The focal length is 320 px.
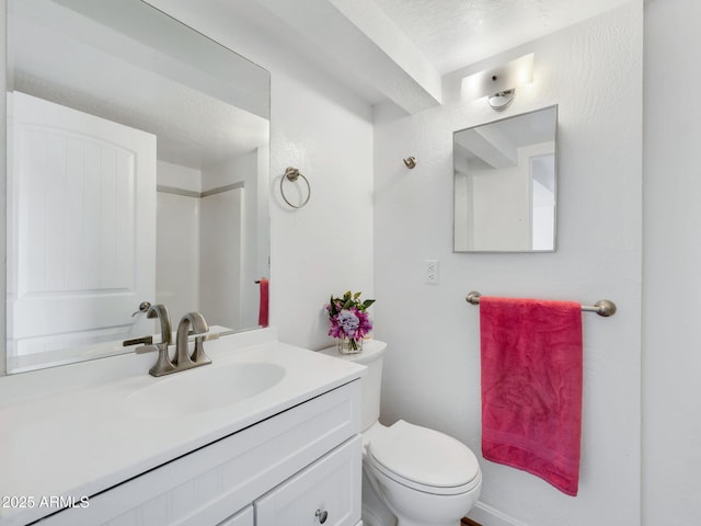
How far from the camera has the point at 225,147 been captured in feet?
4.03

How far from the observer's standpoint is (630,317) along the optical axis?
3.78 ft

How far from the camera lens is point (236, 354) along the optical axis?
1.17 metres

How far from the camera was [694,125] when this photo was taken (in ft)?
3.53

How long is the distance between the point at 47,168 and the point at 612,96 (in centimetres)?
184

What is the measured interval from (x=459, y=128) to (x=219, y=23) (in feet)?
3.60

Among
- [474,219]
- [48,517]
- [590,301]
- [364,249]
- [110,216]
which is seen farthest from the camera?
[364,249]

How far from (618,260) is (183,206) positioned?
5.18ft

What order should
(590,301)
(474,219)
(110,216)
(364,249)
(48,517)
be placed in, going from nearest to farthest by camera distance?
(48,517) → (110,216) → (590,301) → (474,219) → (364,249)

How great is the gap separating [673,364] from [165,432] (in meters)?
1.57

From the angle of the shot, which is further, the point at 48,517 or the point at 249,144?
the point at 249,144

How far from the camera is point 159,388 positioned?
2.94ft

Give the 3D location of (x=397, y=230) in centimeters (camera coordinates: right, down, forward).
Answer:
(26, -18, 179)

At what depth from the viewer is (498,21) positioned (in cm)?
124

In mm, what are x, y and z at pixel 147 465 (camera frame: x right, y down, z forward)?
(-352, 350, 555)

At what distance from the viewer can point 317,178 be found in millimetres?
1549

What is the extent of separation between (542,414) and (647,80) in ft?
4.27

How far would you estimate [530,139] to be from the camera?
1.34 metres

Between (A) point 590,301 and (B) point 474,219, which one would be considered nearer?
(A) point 590,301

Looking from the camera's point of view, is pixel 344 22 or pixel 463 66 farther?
pixel 463 66

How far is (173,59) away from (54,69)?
337 millimetres

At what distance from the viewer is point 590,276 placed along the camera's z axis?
4.04ft

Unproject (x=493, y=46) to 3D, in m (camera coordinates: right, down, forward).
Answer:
(0.63, -0.95, 1.40)
